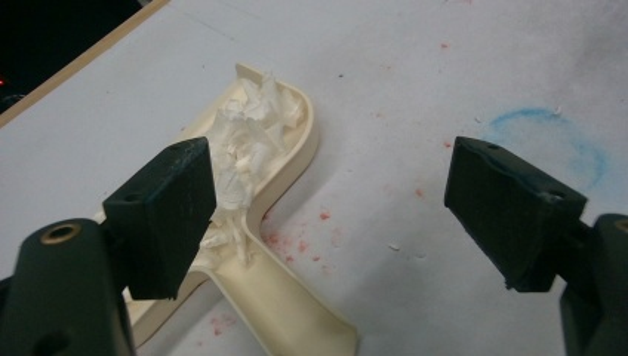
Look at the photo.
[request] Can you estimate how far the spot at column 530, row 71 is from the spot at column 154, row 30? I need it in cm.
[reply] 34.1cm
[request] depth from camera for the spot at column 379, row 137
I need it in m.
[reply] 0.171m
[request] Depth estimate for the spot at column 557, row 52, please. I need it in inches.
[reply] 6.4in
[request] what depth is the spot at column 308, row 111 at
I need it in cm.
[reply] 16.7cm
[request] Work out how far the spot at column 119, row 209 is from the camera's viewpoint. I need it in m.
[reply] 0.067m
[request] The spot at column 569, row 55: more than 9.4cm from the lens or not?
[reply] yes
